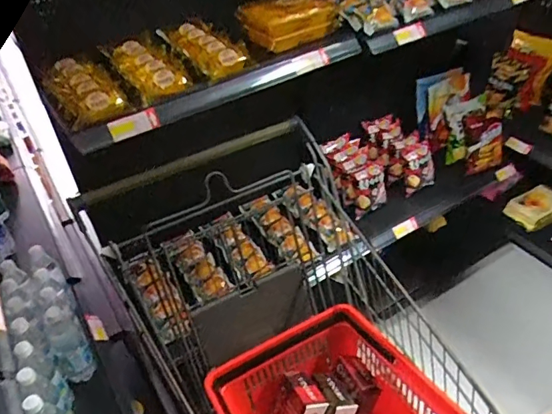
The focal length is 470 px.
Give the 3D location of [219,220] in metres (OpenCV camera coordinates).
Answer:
(-0.163, 0.040, 1.378)

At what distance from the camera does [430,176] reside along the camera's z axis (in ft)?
4.666

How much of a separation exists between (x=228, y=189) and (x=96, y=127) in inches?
10.14

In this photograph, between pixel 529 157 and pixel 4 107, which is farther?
pixel 4 107

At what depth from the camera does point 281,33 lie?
0.934 metres

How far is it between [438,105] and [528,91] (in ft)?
0.948

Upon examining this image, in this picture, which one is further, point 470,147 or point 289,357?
point 470,147

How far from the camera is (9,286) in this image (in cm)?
101.7

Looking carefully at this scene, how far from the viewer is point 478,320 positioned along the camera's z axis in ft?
5.827

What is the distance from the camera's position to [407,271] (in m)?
1.705

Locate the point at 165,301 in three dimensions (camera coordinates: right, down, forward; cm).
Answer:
(-28.8, 24.5, 123.0)

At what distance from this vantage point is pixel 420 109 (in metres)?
1.337

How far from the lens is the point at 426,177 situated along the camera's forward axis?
1.412 meters

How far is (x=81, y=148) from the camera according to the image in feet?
2.784

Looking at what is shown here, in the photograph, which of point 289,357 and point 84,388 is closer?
point 289,357

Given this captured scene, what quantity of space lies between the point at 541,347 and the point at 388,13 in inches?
57.86

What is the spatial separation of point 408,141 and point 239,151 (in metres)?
0.614

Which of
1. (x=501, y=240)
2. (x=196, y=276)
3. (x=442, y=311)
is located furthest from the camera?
(x=442, y=311)

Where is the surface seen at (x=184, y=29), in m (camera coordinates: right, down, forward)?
(-0.193, -0.375, 0.997)

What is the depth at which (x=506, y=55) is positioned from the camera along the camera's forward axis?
124.2 centimetres

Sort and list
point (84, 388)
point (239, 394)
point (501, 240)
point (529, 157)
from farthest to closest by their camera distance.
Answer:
point (501, 240) → point (529, 157) → point (84, 388) → point (239, 394)

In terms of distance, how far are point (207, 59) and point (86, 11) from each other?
255 mm

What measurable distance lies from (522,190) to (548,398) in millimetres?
857
